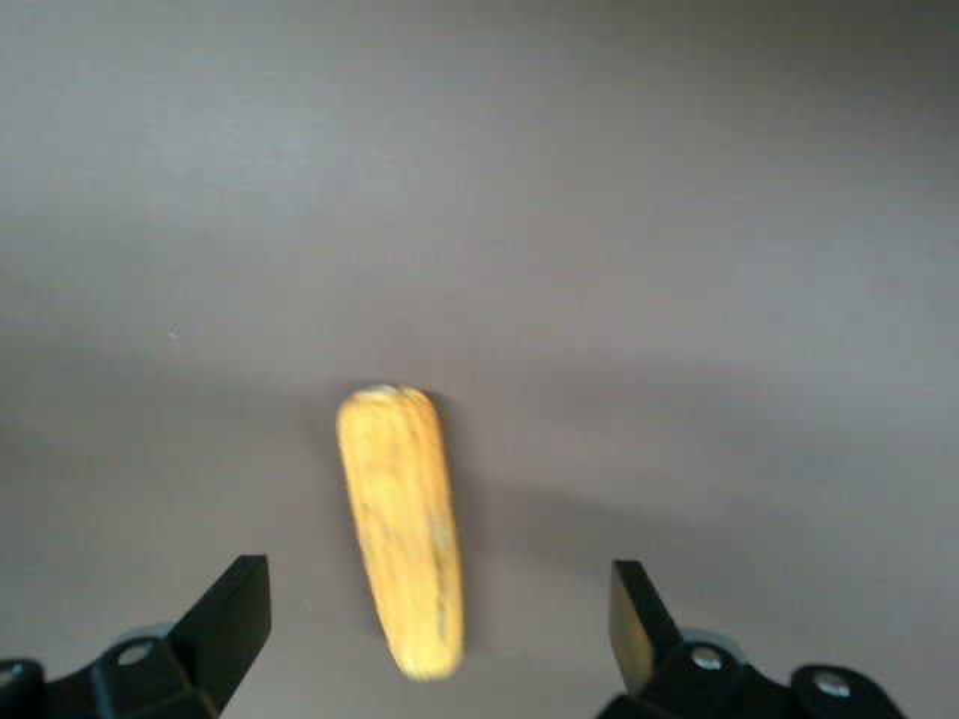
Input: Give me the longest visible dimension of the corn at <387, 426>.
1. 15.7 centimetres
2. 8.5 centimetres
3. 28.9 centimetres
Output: 1. 15.7 centimetres
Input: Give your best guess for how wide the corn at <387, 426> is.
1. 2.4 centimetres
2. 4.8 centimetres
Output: 2. 4.8 centimetres
